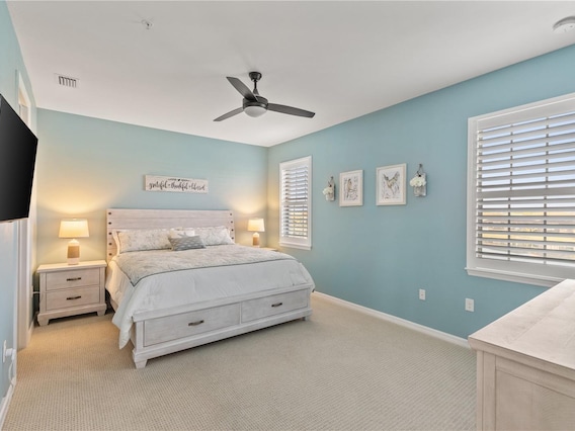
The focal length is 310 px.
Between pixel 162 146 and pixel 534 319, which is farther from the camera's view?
pixel 162 146

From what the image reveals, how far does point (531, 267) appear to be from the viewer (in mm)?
2575

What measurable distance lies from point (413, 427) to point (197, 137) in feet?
16.3

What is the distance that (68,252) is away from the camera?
4.07 m

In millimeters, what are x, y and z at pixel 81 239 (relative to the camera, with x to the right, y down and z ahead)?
(-2888, 334, 4477)

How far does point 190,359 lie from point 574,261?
332 centimetres

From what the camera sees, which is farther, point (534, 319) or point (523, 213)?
point (523, 213)

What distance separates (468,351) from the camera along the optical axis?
293 centimetres

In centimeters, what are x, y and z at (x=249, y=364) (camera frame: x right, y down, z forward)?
(-33, 132, 274)

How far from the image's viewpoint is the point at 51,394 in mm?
2332

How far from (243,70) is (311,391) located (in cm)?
281

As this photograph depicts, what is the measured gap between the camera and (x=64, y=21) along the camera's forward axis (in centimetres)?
228

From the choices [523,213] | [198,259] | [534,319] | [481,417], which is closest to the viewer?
[481,417]

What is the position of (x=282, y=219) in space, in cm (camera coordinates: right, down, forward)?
(-8, 7, 584)

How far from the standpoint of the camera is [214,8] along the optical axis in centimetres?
209

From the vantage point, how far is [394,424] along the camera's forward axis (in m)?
1.94

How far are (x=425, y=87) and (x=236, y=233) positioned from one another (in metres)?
3.95

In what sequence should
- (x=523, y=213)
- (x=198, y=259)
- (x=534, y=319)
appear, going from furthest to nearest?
(x=198, y=259) → (x=523, y=213) → (x=534, y=319)

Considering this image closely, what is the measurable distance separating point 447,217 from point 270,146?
3.80 metres

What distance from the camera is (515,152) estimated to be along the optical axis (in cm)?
267

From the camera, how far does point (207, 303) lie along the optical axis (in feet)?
10.0

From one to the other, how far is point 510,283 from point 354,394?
1.73m

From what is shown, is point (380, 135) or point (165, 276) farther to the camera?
point (380, 135)
